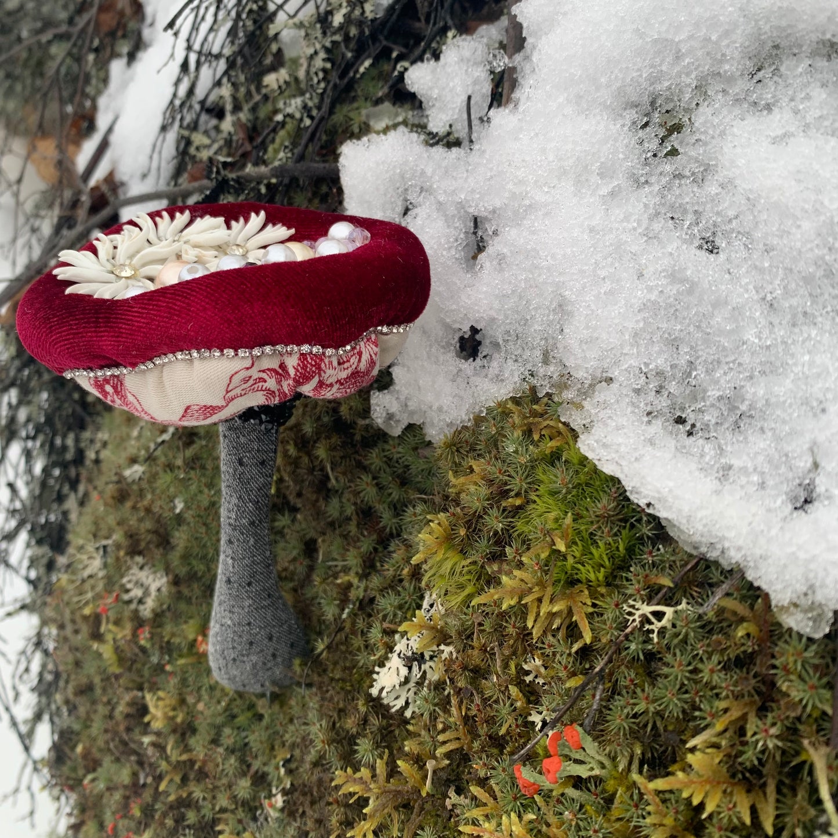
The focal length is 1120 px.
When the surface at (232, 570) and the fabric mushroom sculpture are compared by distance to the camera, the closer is the fabric mushroom sculpture.
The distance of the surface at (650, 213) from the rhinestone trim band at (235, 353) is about 11.5 cm.
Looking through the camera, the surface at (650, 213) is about 29.5 cm away.
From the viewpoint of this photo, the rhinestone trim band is 26.6 cm away.
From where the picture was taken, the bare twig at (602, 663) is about 27.4 cm away.
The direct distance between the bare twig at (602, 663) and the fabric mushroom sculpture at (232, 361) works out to 11.6 cm.
